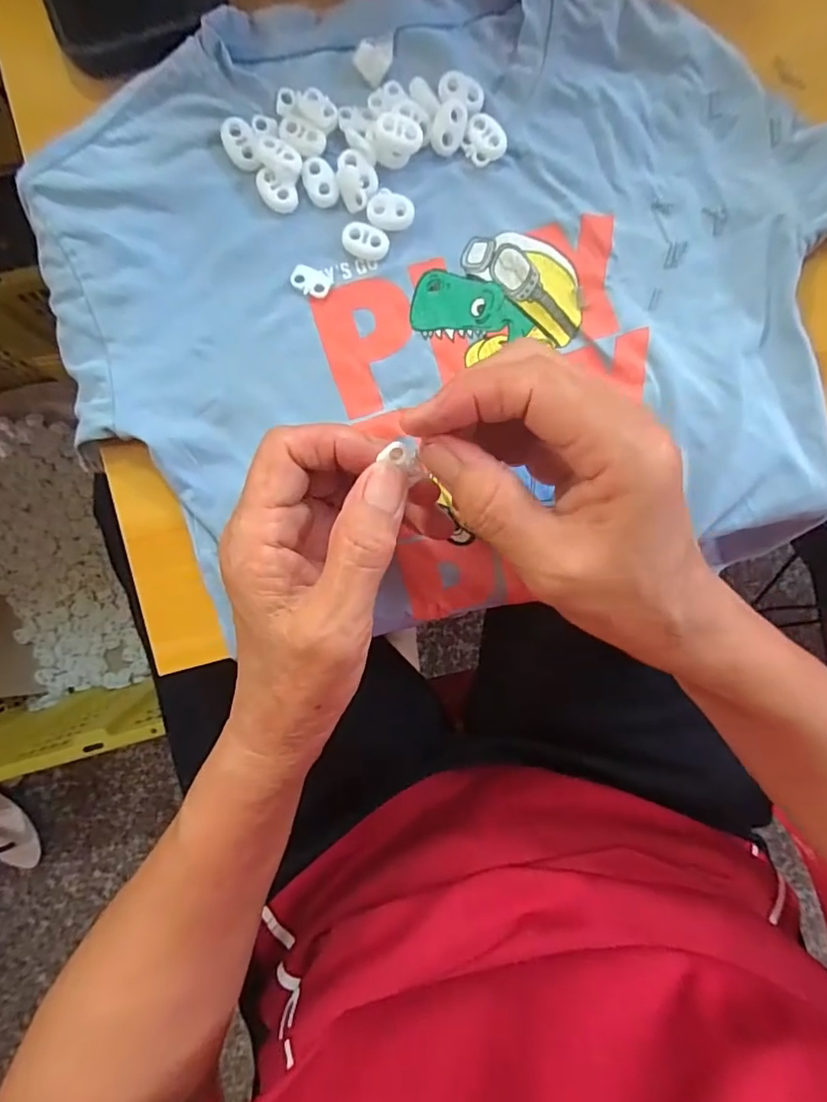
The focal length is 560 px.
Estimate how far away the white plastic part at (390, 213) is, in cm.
26.7
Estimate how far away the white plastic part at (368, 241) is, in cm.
26.8
